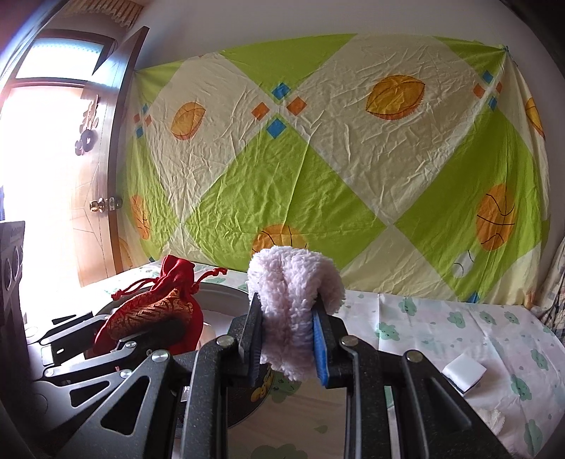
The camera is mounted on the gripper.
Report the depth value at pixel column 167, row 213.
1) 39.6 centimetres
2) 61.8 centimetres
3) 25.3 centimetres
2

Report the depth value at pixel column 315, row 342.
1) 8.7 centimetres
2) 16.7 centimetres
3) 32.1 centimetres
1

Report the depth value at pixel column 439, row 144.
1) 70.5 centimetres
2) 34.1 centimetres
2

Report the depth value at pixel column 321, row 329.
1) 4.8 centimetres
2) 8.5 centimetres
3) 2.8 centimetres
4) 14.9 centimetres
2

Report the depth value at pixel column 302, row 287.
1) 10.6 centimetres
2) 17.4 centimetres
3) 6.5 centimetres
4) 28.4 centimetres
1

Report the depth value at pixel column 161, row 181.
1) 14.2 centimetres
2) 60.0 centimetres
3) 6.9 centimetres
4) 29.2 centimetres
2

